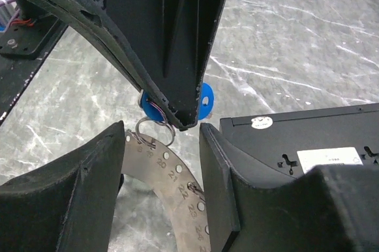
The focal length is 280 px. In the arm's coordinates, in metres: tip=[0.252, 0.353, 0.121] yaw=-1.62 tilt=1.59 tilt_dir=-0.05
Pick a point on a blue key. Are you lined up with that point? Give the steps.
Blue key: at (206, 99)
Going straight down, the gripper lands at: (162, 129)
Gap right in the picture ≈ 0.024 m
Gap up in the picture ≈ 0.022 m
Picture right, in the arm's axes = (cos(yaw), sin(yaw)) = (cos(-1.62), sin(-1.62)) = (-0.049, -0.999)
Picture up, in the arm's axes = (-sin(yaw), cos(yaw)) = (0.999, -0.049)
Move = gap right * picture right + gap up * picture up = 0.024 * (-0.049, -0.999) + 0.022 * (0.999, -0.049) = (0.021, -0.025) m
Target = tip + move = (0.252, 0.353) + (0.021, -0.025) = (0.273, 0.328) m
Length of the move = sqrt(0.021^2 + (-0.025)^2) = 0.033 m
Lined up (within 0.02 m)? 0.033 >= 0.02, so no
